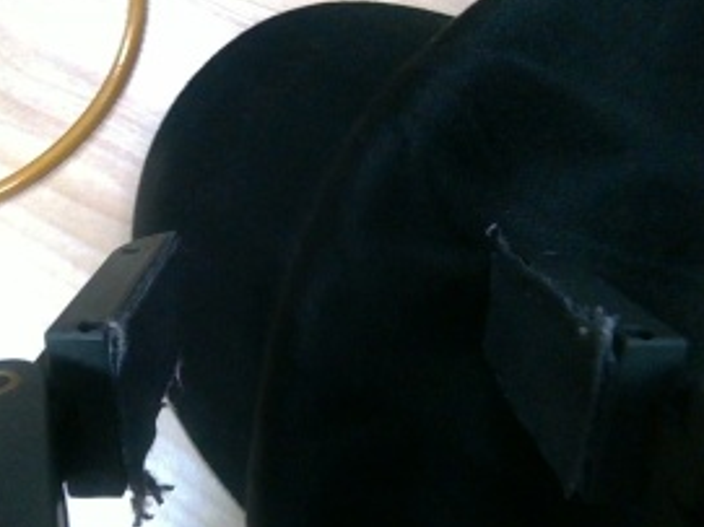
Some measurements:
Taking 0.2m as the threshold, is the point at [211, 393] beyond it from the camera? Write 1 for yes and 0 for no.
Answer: 0
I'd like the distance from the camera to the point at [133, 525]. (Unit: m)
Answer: 0.155m.
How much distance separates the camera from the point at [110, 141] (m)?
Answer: 0.171m.
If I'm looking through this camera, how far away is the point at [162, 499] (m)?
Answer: 0.152m.
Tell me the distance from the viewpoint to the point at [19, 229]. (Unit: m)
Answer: 0.161m.
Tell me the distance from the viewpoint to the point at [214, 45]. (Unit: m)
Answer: 0.184m.
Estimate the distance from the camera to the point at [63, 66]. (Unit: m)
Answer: 0.172m.
